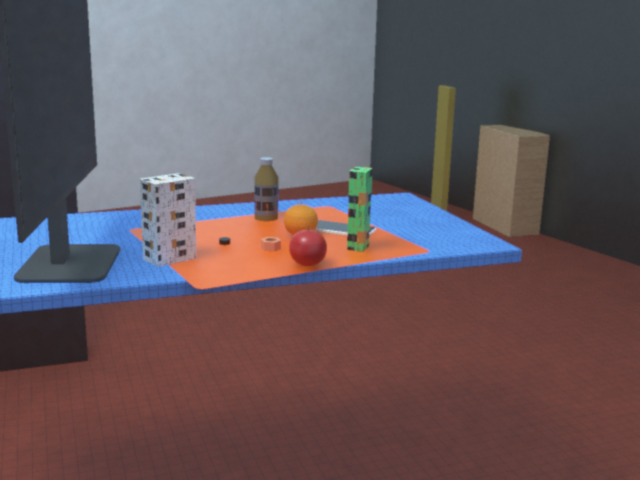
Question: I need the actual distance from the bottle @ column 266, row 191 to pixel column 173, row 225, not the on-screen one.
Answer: 0.37 m.

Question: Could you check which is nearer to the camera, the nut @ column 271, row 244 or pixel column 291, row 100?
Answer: The nut @ column 271, row 244.

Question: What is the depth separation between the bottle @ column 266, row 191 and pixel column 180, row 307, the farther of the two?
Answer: 1.52 m.

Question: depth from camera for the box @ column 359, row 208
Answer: 1.66 m.

